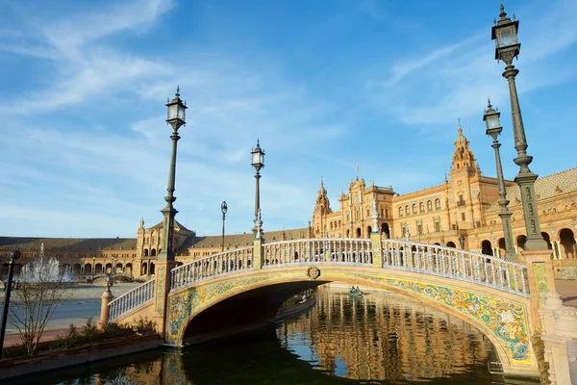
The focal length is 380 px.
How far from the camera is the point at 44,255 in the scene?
25.0 meters

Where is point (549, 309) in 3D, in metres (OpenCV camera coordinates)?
(5.58, 2.50, 8.15)

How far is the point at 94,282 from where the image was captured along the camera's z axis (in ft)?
233

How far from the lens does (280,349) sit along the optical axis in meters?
15.4

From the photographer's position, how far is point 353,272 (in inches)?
466

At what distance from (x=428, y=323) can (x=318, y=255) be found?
11666 millimetres

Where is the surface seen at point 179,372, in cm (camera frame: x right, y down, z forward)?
(-333, 550, 1163)

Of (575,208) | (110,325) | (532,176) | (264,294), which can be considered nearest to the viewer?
(532,176)

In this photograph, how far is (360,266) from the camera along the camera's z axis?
11.8 metres

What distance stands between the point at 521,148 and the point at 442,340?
1000 centimetres

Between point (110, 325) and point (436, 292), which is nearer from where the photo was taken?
point (436, 292)

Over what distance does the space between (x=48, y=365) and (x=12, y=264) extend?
333 centimetres

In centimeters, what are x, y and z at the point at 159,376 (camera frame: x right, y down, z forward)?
(-377, 537, 1112)

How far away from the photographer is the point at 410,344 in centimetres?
1550

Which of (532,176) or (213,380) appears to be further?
(213,380)

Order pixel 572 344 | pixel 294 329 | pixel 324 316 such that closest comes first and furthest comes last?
pixel 572 344, pixel 294 329, pixel 324 316

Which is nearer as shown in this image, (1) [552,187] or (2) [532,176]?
(2) [532,176]

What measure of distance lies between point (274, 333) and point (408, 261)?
34.2 ft

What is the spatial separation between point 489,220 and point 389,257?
175 ft

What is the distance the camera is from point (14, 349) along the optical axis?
11047 mm

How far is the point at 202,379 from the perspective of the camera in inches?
436

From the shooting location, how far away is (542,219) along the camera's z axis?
136ft

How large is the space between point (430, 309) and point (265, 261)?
759 inches
